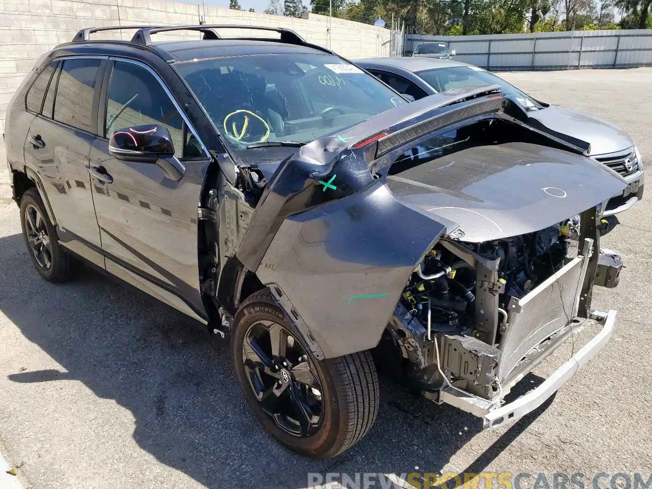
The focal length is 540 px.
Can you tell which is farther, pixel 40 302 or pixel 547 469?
pixel 40 302

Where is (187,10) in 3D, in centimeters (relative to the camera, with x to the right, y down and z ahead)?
(-323, -546, 1255)

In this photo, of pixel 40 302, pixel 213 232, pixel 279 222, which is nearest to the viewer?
pixel 279 222

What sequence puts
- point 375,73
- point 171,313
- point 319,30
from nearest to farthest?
1. point 171,313
2. point 375,73
3. point 319,30

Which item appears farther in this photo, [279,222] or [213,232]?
[213,232]

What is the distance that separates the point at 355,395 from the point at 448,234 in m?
0.83

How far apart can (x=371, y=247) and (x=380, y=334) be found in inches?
13.8

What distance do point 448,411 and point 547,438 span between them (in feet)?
1.71

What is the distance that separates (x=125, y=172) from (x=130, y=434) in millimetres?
1531

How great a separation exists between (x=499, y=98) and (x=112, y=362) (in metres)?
3.01

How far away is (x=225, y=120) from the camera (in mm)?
2967

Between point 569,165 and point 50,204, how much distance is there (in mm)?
3761

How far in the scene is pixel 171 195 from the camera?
2.95m

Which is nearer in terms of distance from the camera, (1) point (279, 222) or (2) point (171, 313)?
(1) point (279, 222)

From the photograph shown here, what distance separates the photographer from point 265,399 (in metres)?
2.83

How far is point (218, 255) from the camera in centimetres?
287

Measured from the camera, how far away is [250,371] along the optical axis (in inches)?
113

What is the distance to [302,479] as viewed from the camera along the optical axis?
261cm

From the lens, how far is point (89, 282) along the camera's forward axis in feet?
15.9

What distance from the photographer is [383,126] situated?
2490mm

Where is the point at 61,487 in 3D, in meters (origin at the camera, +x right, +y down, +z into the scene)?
(-1.28, 1.18, 2.60)

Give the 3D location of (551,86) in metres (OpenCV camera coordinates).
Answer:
(9.01, -6.35, 21.77)

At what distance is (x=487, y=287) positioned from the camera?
7.47ft
